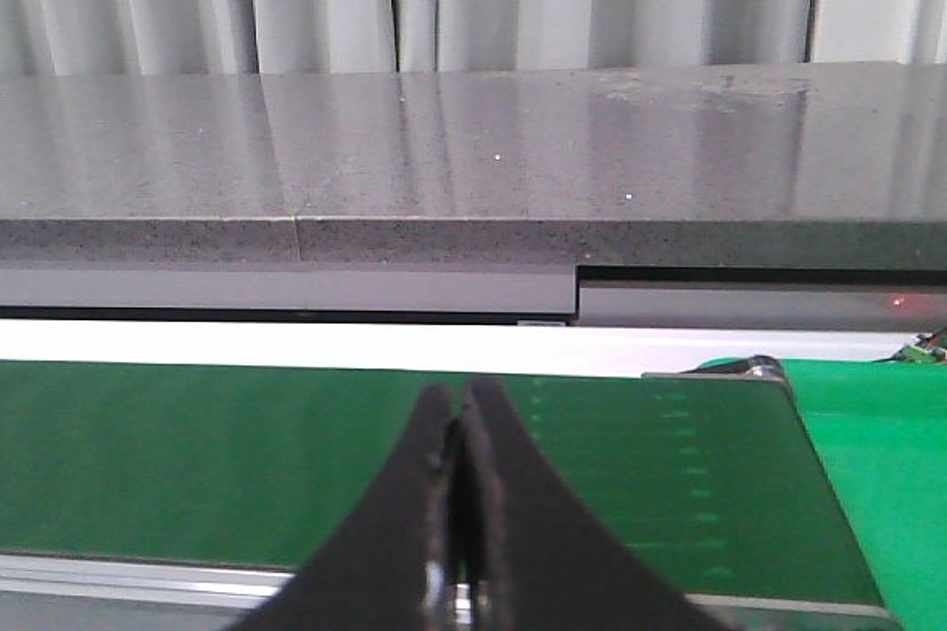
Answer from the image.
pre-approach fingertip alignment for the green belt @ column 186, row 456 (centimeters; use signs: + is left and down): (14, 17)
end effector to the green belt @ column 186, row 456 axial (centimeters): 23
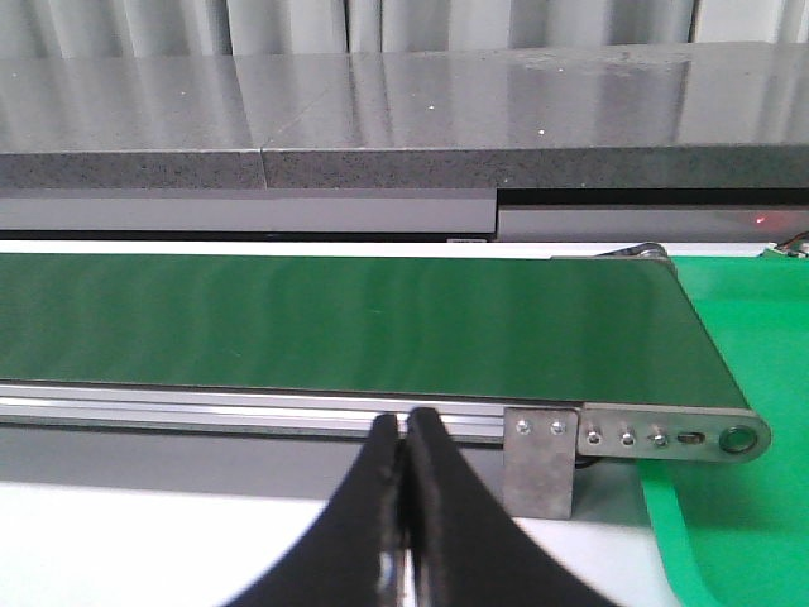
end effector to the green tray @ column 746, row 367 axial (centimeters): 28
